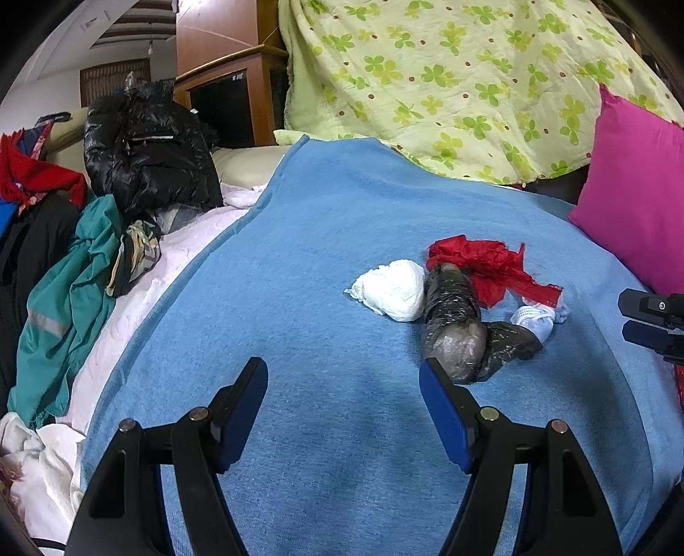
Need depth of the shiny black puffer jacket seen at column 145, row 158 from the camera. Roughly is fine. Answer: 38cm
Let me know the depth of the small white knotted bag seen at column 540, row 317. Roughly is fine. Answer: 19cm
is the point at column 352, row 258 further away than 55cm from cam Answer: nope
how far away is the point at column 275, row 280 from the camera in this shot
Roughly is fine. Answer: 29cm
Tell me which of the pale pink sheet seen at column 180, row 257 and the white paper ball seen at column 391, row 290 is more distant from the lens. Answer: the pale pink sheet
Estimate the distance that separates the crumpled red plastic bag seen at column 487, row 265 and the small white knotted bag seen at column 540, row 317. Roughly is fine. Answer: 8cm
